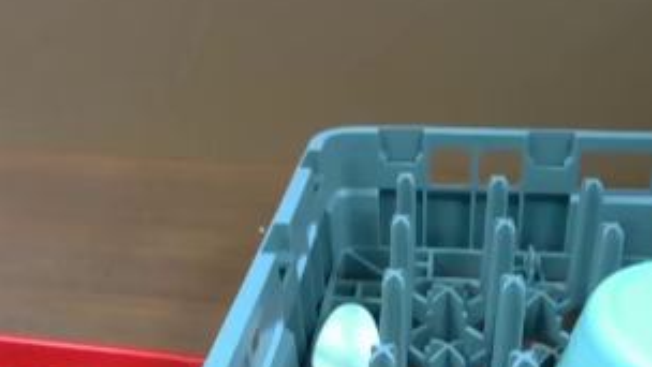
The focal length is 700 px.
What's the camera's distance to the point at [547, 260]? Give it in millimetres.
443

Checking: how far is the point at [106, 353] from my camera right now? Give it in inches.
15.3

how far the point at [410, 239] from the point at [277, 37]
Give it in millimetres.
276

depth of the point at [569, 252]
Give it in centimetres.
44.5

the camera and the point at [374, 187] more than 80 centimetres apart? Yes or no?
no

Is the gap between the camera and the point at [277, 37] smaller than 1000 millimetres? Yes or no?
yes

